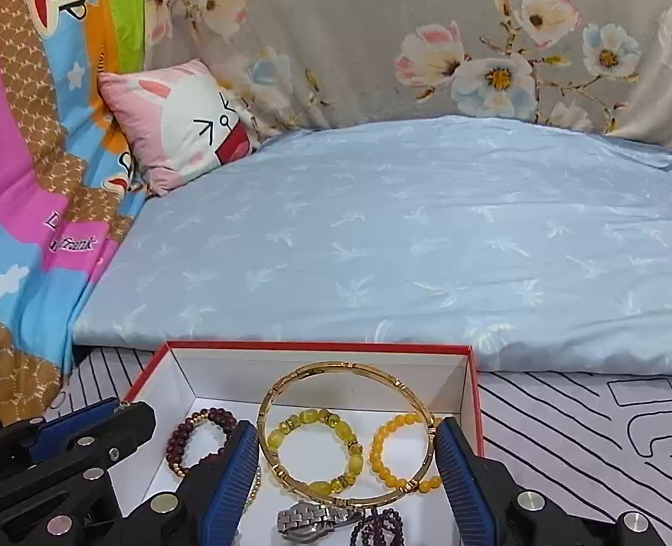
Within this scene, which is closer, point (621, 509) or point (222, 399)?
point (621, 509)

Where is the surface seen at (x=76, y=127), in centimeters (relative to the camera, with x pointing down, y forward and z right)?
(-32.5, 60.9, -53.0)

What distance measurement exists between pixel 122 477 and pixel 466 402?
0.790ft

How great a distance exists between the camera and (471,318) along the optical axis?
11.29 inches

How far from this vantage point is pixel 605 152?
29.15 inches

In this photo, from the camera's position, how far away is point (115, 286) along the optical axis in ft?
1.444

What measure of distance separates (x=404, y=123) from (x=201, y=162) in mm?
517

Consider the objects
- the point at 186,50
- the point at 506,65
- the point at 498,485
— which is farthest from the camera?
the point at 186,50

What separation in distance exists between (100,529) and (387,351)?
0.200 meters

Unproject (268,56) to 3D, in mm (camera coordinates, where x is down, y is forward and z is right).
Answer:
(-594, 896, -182)

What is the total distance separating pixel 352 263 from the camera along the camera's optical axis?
1.285 feet

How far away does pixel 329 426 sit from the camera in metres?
0.259

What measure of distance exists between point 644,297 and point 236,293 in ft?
1.364

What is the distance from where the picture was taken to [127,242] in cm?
56.9

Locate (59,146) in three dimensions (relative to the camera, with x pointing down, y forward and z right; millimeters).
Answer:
(-270, 559, -526)

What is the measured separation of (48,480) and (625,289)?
1.440 feet

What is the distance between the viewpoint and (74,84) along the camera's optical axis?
56.8 cm

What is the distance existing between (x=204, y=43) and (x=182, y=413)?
1024 millimetres

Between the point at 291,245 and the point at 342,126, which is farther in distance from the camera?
the point at 342,126

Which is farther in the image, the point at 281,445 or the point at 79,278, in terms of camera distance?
the point at 79,278

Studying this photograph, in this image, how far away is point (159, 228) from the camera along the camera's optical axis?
1.946 feet

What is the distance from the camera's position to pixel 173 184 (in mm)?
796

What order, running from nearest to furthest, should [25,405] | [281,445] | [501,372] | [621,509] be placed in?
[621,509]
[281,445]
[501,372]
[25,405]
